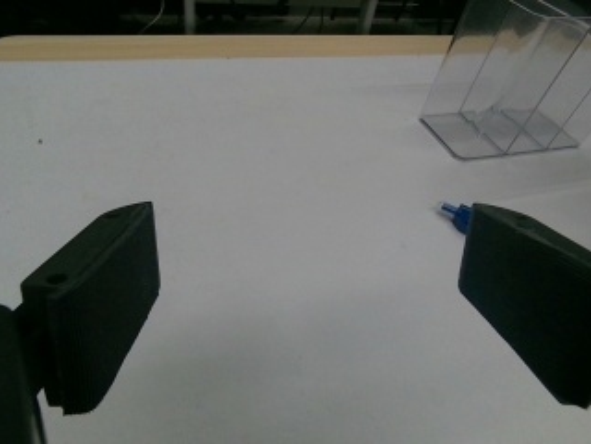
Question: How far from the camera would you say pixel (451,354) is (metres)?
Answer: 0.186m.

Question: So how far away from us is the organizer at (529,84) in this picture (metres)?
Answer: 0.258m.

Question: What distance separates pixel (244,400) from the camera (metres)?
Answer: 0.158m.

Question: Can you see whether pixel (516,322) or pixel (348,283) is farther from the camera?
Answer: Pixel (348,283).

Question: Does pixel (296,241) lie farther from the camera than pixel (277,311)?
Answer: Yes.

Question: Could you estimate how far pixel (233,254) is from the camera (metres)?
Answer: 0.207m.

